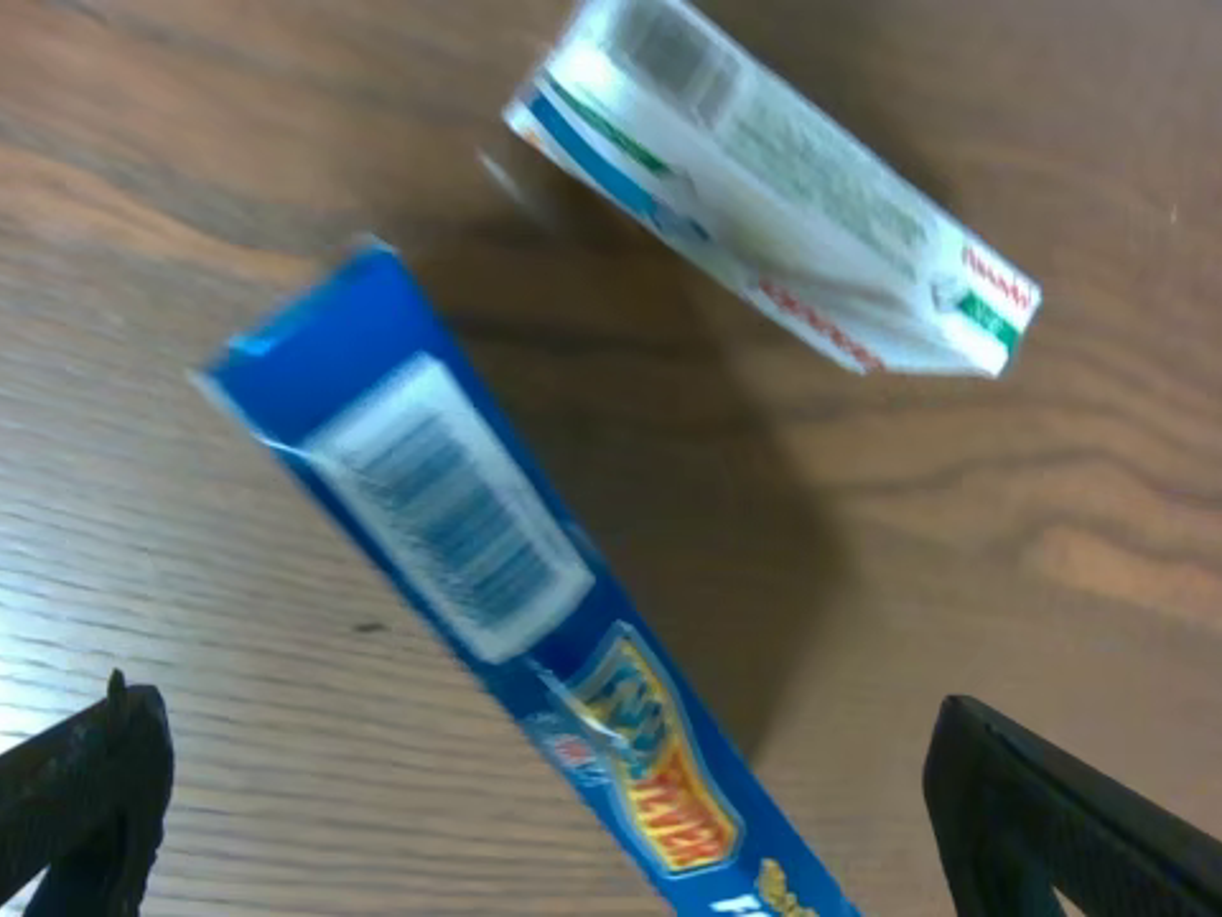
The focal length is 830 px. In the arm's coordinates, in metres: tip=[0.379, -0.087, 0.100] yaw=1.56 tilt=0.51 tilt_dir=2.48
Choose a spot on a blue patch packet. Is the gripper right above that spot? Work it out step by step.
Blue patch packet: at (347, 383)
Spot straight below the gripper: (528, 737)
Offset right in the picture ~ -0.021 m
Offset up in the picture ~ 0.044 m
Picture right, in the arm's axes = (cos(yaw), sin(yaw)) = (cos(1.56), sin(1.56)) = (0.011, 1.000)
Picture up, in the arm's axes = (-sin(yaw), cos(yaw)) = (-1.000, 0.011)
Move = offset right * picture right + offset up * picture up = -0.021 * (0.011, 1.000) + 0.044 * (-1.000, 0.011) = (-0.044, -0.021) m
Target = tip + move = (0.379, -0.087) + (-0.044, -0.021) = (0.335, -0.108) m
Distance to move = sqrt((-0.044)**2 + (-0.021)**2) = 0.049 m
Lined up (within 0.02 m)? 0.049 >= 0.02, so no
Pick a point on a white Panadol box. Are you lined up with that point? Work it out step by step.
White Panadol box: at (653, 110)
Spot straight below the gripper: (528, 737)
Offset right in the picture ~ 0.039 m
Offset up in the picture ~ 0.099 m
Picture right, in the arm's axes = (cos(yaw), sin(yaw)) = (cos(1.56), sin(1.56)) = (0.011, 1.000)
Picture up, in the arm's axes = (-sin(yaw), cos(yaw)) = (-1.000, 0.011)
Move = offset right * picture right + offset up * picture up = 0.039 * (0.011, 1.000) + 0.099 * (-1.000, 0.011) = (-0.099, 0.040) m
Target = tip + move = (0.379, -0.087) + (-0.099, 0.040) = (0.280, -0.047) m
Distance to move = sqrt((-0.099)**2 + 0.040**2) = 0.107 m
Lined up (within 0.02 m)? 0.107 >= 0.02, so no
